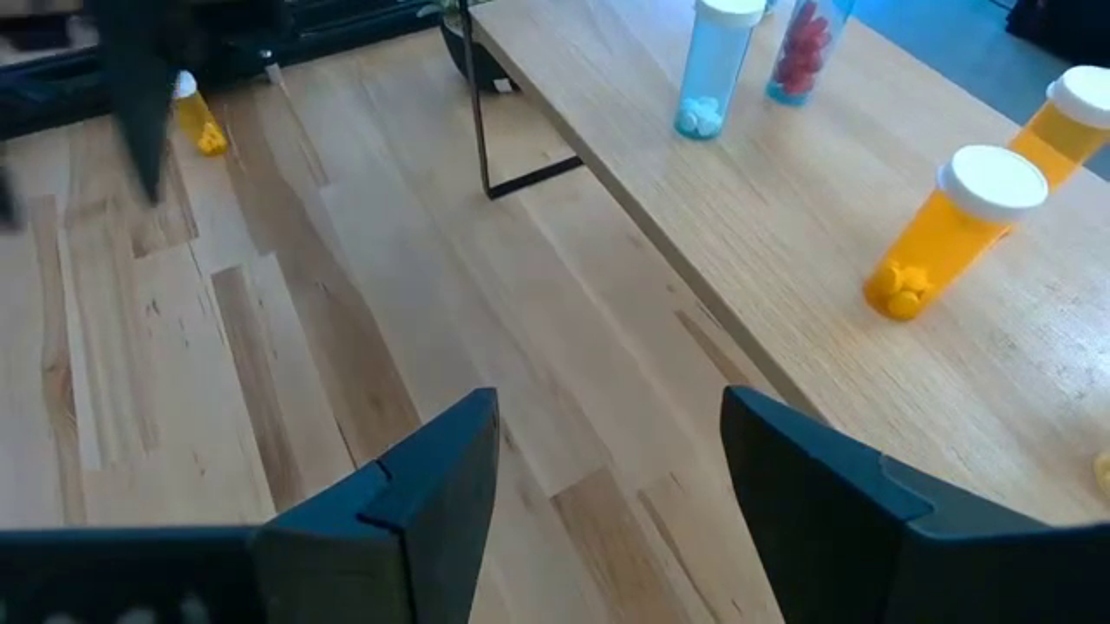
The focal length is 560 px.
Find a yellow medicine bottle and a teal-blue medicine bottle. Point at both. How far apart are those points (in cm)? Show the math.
Yellow medicine bottle: at (992, 188), depth ≈ 15.9 cm
Teal-blue medicine bottle: at (699, 104), depth ≈ 25.2 cm
Gap across the image ≈ 8.5 cm
Depth gap = 25.2 − 15.9 = 9.3 cm
Total distance = √(gap across the image² + depth gap²) = √(8.5² + 9.3²) = 12.6 cm
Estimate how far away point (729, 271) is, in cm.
21.7
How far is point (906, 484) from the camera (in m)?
0.067
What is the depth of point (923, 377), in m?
0.194
